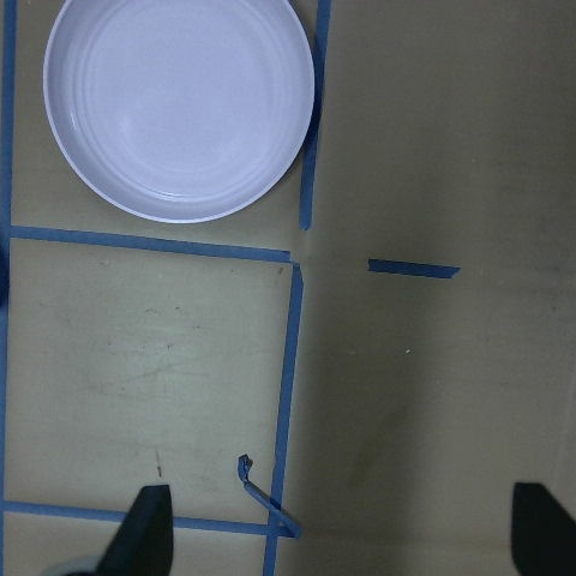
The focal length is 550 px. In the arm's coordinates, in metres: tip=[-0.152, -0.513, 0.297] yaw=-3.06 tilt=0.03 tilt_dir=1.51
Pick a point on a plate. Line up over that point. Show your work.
Plate: at (180, 99)
Spot straight below the gripper: (318, 310)
Gap right in the picture: about -0.106 m
Gap up in the picture: about 0.168 m
Picture right, in the arm's axes = (cos(yaw), sin(yaw)) = (cos(-3.06), sin(-3.06)) = (-0.997, -0.082)
Picture up, in the arm's axes = (-sin(yaw), cos(yaw)) = (0.082, -0.997)
Move = gap right * picture right + gap up * picture up = -0.106 * (-0.997, -0.082) + 0.168 * (0.082, -0.997) = (0.119, -0.159) m
Target = tip + move = (-0.152, -0.513) + (0.119, -0.159) = (-0.033, -0.672) m
Distance to move = sqrt(0.119^2 + (-0.159)^2) = 0.199 m
Already lined up (within 0.02 m)? 0.199 >= 0.02, so no
